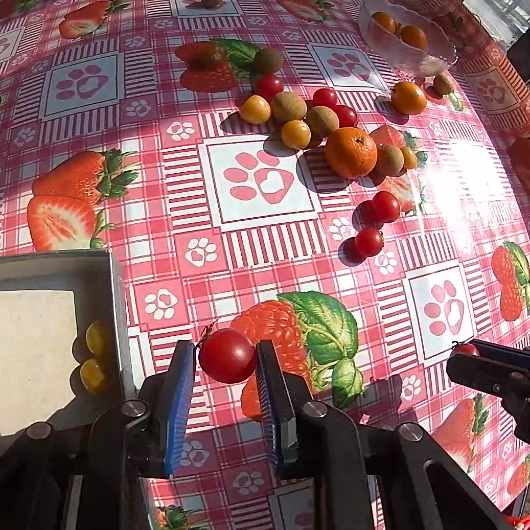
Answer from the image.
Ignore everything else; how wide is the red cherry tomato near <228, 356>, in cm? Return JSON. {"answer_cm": 2.2}
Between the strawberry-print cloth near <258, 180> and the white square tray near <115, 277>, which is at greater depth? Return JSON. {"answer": "strawberry-print cloth"}
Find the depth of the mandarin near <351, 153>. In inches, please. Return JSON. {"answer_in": 7.6}
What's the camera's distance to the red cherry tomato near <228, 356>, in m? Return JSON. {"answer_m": 0.112}
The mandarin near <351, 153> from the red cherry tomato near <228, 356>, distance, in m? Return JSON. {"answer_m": 0.162}
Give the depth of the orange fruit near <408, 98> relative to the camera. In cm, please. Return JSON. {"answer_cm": 22.4}
